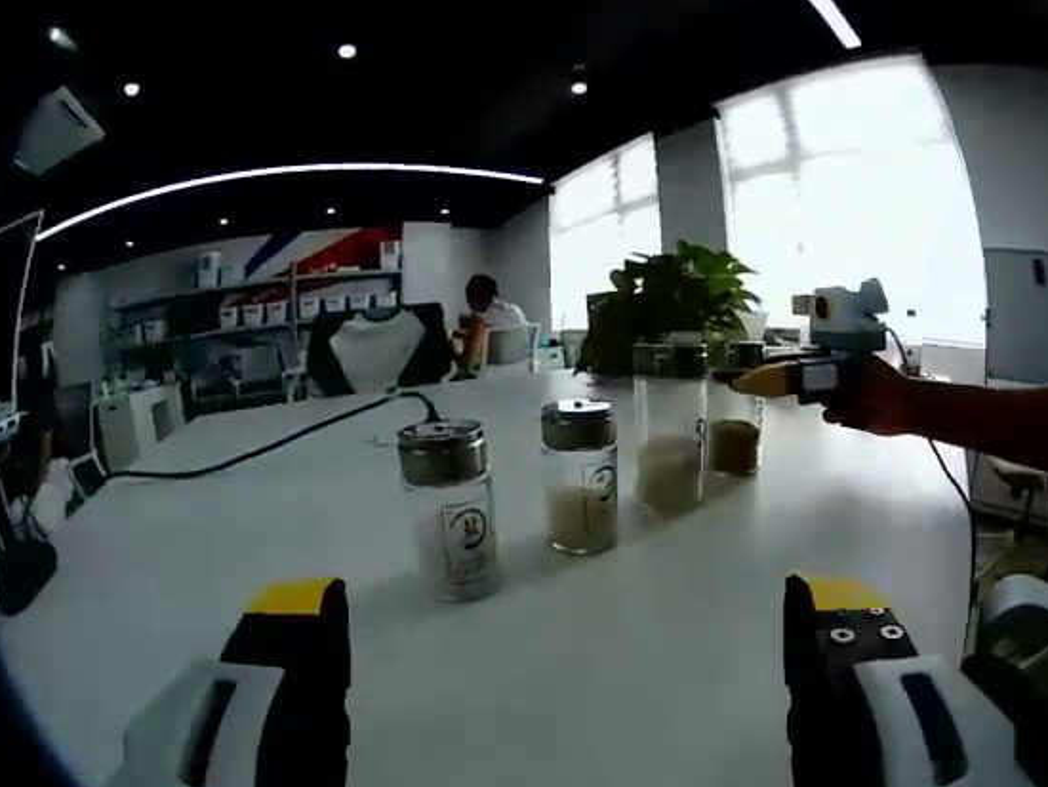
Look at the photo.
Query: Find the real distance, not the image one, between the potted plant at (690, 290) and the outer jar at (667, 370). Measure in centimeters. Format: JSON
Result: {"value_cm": 69.9}
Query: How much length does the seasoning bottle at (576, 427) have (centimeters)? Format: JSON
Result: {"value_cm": 9.1}
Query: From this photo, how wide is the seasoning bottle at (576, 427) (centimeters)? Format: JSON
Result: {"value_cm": 4.1}
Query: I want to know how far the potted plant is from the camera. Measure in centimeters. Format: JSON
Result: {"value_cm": 88.3}
